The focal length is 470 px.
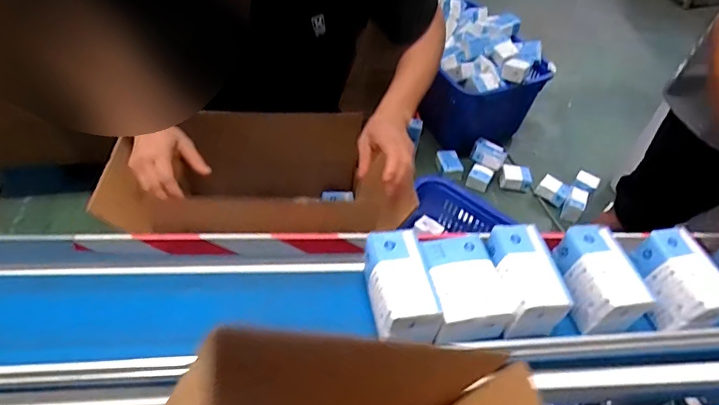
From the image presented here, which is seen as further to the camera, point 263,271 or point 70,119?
point 70,119

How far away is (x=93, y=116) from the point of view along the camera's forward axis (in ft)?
5.432

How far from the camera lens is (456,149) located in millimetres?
1994

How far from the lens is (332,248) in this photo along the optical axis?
62.6 centimetres

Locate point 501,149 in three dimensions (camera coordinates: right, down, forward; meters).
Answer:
(0.598, -0.224, 1.977)

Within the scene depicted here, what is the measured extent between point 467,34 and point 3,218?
1862 mm

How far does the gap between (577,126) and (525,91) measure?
555mm

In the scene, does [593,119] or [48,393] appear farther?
[593,119]

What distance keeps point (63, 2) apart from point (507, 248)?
1.429 meters

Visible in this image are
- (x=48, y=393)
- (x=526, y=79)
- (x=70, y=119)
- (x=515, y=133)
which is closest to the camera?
(x=48, y=393)

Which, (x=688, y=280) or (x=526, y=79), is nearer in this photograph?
(x=688, y=280)

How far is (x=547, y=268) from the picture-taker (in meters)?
0.570

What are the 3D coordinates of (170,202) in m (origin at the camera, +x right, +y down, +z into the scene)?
(-0.267, 0.001, 0.665)

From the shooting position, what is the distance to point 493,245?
616 millimetres

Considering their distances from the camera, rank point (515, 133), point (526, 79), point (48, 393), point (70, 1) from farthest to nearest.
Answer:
point (515, 133), point (526, 79), point (70, 1), point (48, 393)

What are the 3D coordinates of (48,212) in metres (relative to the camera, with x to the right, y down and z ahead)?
(-1.133, 0.038, 1.714)

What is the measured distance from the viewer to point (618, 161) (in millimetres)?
2054

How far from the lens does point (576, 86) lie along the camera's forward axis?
2457 millimetres

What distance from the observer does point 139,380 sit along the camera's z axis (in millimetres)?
497

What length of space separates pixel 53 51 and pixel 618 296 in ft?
5.399

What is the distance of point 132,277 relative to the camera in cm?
61.0

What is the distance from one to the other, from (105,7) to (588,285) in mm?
1525

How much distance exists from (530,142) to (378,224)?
1.595 metres
